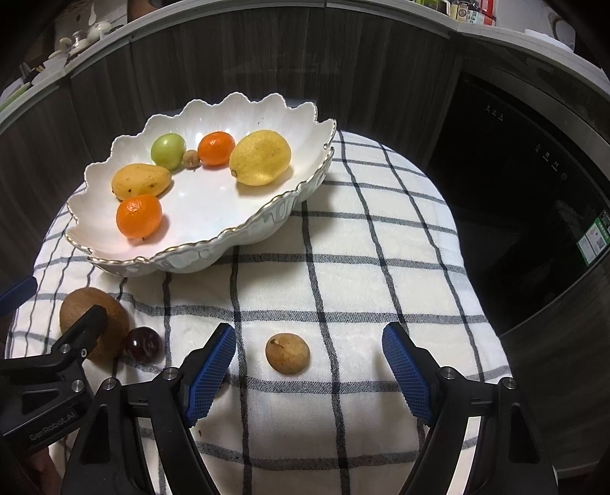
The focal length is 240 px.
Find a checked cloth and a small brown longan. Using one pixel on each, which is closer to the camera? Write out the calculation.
Checked cloth: pixel (362, 267), depth ≈ 19.0 cm
Small brown longan: pixel (287, 353), depth ≈ 12.7 cm
Comparison: 12.7 < 19.0
Answer: small brown longan
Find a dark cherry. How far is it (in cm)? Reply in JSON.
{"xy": [143, 343], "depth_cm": 12.1}
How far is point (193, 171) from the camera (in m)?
0.248
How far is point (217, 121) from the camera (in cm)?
27.1
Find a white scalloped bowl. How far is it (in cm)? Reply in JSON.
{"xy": [244, 232], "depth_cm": 13.4}
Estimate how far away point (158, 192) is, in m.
0.213
